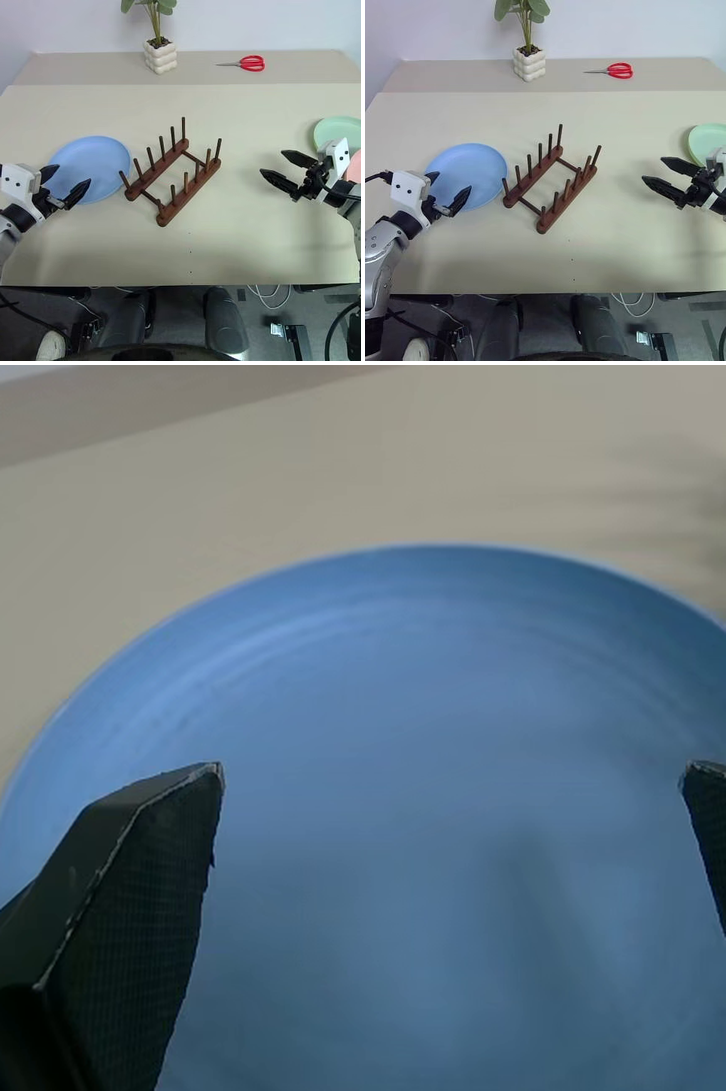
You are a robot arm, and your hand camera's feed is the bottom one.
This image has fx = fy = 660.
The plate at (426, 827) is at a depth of 163 millimeters.
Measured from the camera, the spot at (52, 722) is 179 millimeters away.
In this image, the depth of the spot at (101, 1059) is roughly 64 millimeters.
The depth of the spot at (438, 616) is 219 millimeters.
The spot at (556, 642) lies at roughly 202 millimeters from the camera.
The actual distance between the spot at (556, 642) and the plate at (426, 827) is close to 78 millimeters.
